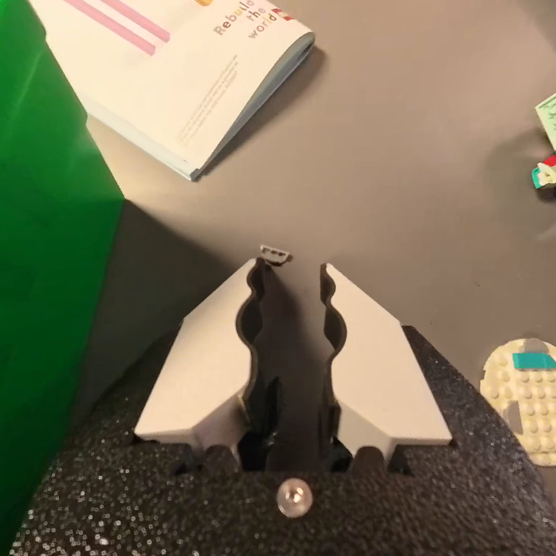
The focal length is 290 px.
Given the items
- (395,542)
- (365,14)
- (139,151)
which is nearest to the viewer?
(395,542)

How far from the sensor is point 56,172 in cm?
9.8

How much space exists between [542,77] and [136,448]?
327 millimetres

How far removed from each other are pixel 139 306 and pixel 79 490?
3.91 inches

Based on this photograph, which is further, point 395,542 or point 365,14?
point 365,14

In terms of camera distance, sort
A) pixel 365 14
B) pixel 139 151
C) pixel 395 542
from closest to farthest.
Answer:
pixel 395 542
pixel 139 151
pixel 365 14

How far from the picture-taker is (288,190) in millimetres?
170

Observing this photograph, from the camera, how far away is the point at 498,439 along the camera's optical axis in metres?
0.058

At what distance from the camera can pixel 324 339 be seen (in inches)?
5.81

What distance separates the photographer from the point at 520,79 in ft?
0.694

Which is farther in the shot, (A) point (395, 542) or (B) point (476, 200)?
(B) point (476, 200)

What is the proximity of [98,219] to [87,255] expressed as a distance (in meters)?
0.016

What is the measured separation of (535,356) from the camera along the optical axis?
0.474ft

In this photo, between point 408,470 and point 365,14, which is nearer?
point 408,470

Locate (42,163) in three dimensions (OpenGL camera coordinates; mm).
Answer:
(-68, 33, -91)

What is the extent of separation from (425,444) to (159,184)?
16.5 cm

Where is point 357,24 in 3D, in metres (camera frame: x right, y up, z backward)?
(0.056, 0.173, -0.210)

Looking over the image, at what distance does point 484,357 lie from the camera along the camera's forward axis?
0.152m

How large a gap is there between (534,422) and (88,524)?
0.188 m

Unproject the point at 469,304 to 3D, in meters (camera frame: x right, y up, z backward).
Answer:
(0.109, -0.016, -0.160)

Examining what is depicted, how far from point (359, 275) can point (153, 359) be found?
0.114 m

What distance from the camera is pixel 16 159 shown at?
0.263 feet

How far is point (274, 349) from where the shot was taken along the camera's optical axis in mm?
144
